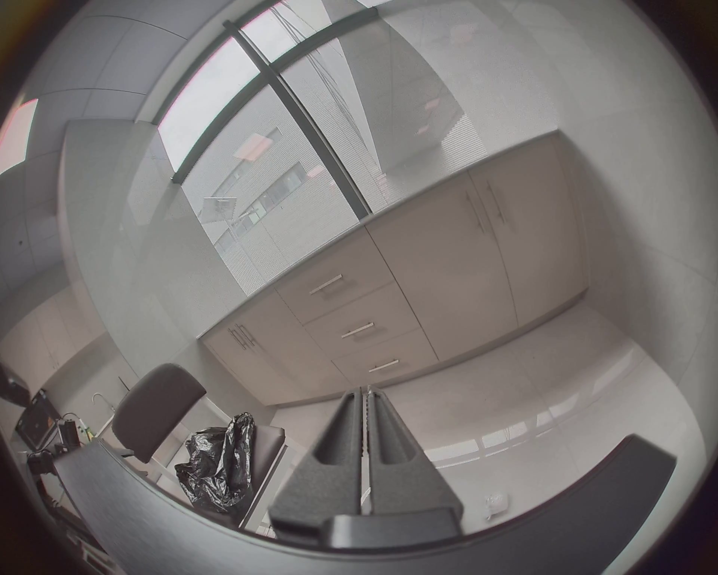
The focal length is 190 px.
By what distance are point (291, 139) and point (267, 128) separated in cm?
19.8

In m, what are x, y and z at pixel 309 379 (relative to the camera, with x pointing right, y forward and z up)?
(-0.272, 0.977, -0.498)

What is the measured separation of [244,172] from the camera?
3.470ft

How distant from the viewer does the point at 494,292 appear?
24.86 inches

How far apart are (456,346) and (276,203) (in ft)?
4.181

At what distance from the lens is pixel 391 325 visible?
75.5cm

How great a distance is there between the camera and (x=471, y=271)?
619 millimetres

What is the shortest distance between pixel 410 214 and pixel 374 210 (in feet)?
1.668

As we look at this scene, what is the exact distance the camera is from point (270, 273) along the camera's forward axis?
134.0 cm

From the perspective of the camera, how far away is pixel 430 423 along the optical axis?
0.671 m

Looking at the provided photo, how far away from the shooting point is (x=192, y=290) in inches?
42.91

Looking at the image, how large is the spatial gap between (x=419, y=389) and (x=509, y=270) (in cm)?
66.9

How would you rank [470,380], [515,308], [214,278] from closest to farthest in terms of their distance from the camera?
[515,308], [470,380], [214,278]

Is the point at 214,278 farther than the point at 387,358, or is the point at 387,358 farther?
the point at 214,278

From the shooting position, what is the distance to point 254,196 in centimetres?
111.8

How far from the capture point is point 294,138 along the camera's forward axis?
0.932 meters

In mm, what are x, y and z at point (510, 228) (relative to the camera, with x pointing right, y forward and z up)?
(510, 536, 197)

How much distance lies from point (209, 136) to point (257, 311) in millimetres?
1388

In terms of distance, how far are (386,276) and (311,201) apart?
2.377ft

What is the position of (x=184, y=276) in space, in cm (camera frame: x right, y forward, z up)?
(-121.9, 106.8, 8.0)

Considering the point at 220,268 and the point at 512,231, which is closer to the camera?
the point at 512,231

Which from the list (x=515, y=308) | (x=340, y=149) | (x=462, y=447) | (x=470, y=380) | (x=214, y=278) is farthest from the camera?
(x=214, y=278)
